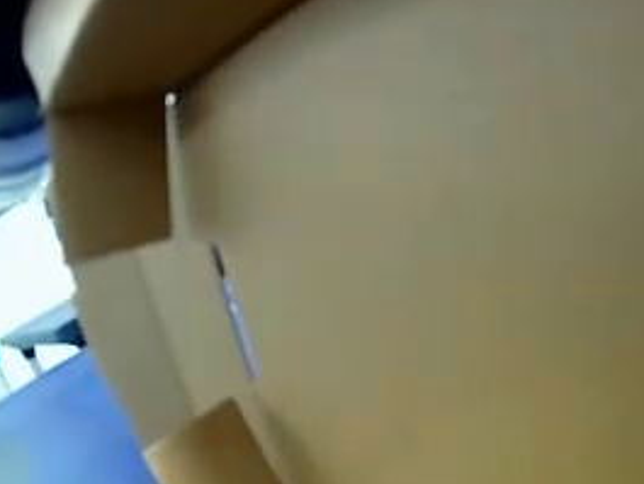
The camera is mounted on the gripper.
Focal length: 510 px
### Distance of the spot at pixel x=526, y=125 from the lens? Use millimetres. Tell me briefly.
The spot at pixel x=526, y=125 lies at roughly 68 millimetres from the camera.

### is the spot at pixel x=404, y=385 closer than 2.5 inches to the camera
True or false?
false

